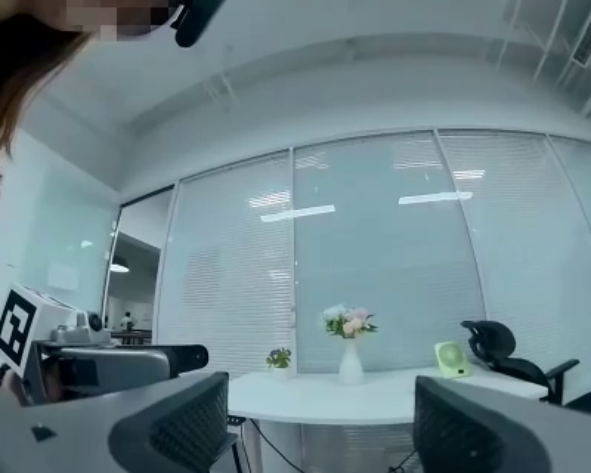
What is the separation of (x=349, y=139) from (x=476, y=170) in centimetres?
92.6

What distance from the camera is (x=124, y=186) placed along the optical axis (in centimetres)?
233.0

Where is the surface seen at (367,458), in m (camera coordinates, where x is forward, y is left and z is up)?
(0.745, -0.340, -1.093)

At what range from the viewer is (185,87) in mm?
2177

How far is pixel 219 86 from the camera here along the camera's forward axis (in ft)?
7.26

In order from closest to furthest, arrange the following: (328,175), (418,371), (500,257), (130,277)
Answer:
(418,371)
(500,257)
(328,175)
(130,277)

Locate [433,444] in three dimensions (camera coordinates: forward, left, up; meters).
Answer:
(0.049, -0.048, -0.072)

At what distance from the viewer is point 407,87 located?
5.524 ft

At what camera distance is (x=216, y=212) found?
1706 mm

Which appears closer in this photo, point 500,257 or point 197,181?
point 500,257

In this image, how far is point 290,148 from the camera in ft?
5.63

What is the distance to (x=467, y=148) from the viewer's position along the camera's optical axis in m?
1.32

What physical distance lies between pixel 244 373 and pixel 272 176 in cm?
135.5

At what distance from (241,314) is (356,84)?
84.15 inches

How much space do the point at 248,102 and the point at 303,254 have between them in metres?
1.77

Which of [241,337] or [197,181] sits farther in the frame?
[197,181]

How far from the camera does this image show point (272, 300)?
1.28m
